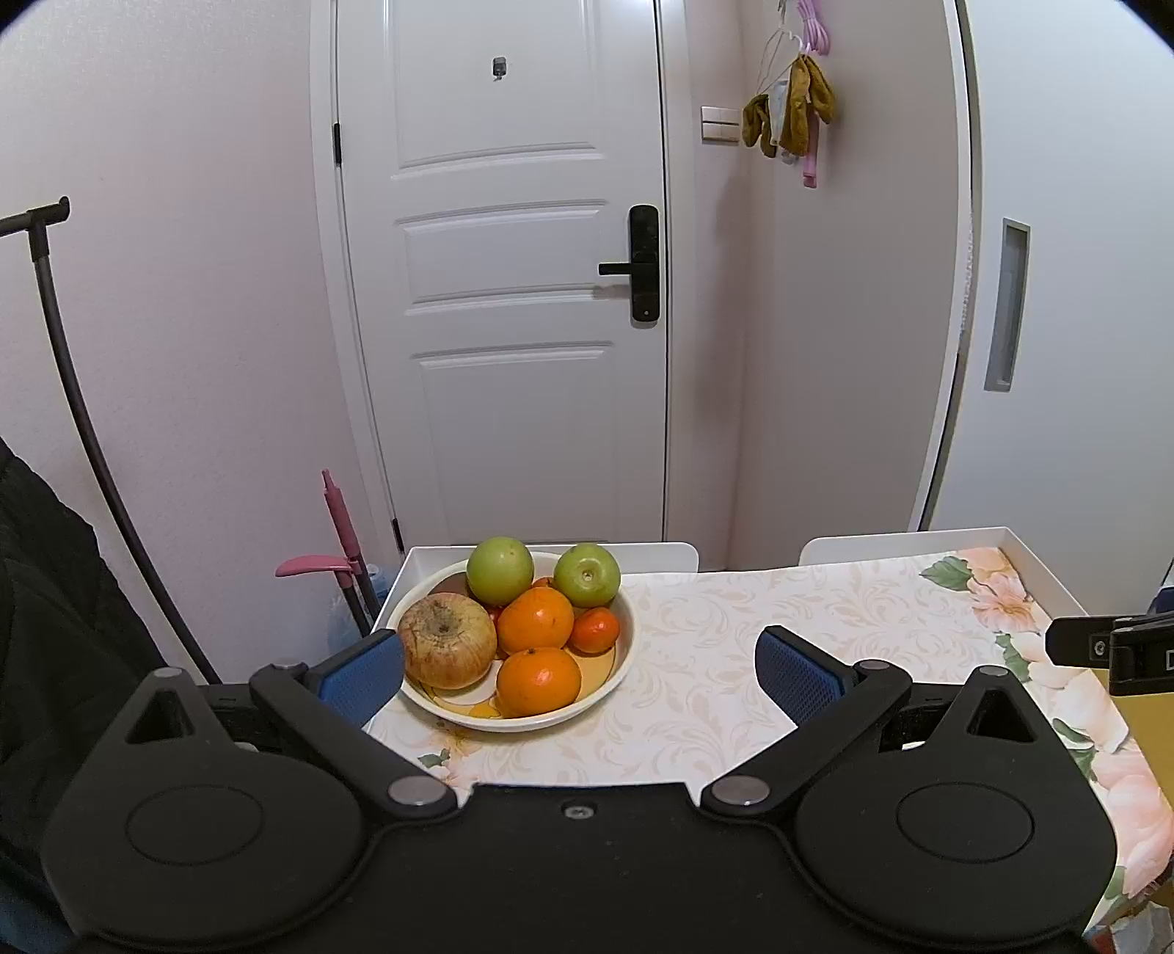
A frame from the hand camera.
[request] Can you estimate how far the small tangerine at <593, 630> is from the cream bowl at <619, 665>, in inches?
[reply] The distance is about 1.4 inches.
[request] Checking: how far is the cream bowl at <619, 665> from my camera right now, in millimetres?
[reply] Close to 391 millimetres.
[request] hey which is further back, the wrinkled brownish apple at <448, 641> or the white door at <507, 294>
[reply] The white door, I'd say.
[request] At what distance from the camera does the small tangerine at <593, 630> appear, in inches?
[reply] Somewhere near 16.2 inches.
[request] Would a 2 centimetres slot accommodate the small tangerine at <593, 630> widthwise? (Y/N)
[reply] N
